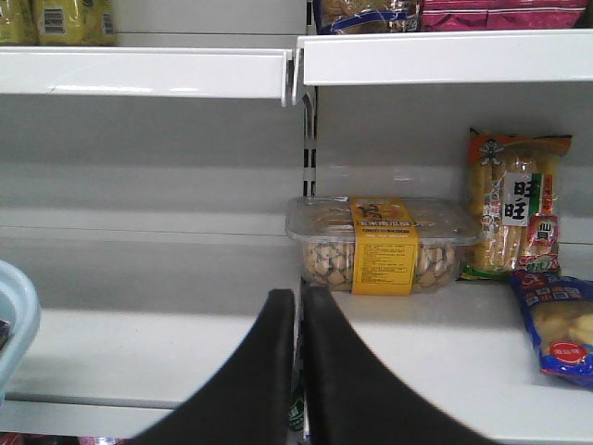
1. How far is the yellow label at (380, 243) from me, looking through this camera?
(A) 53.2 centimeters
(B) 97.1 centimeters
(A)
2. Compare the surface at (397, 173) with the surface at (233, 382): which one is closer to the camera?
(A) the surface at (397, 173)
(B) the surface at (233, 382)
(B)
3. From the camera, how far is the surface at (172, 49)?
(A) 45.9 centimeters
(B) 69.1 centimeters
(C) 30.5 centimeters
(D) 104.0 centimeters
(C)
